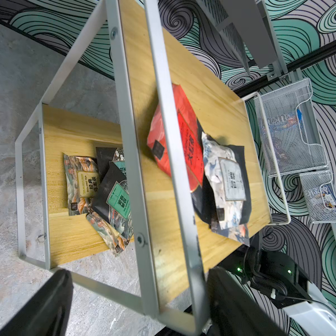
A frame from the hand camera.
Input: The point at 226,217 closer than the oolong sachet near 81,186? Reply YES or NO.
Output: YES
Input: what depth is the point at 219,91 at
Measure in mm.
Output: About 265 mm
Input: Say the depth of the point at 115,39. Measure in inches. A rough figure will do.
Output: About 5 in
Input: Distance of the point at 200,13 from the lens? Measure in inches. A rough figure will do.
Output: About 19 in
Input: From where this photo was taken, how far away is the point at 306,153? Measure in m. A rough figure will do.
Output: About 0.66 m
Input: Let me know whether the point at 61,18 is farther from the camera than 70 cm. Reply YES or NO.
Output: NO
